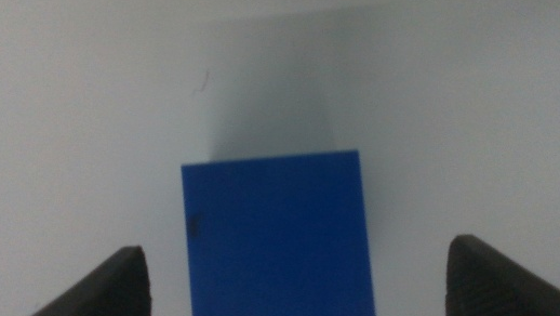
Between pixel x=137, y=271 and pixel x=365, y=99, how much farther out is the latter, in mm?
82 millimetres farther.

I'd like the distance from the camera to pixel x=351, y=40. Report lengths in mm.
It's roughly 195 millimetres from the lens.

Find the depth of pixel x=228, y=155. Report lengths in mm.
I'd estimate 193 millimetres.

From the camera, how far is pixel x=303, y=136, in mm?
I'd say 193 millimetres.

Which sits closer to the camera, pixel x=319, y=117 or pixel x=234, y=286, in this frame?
Pixel x=234, y=286, I think.

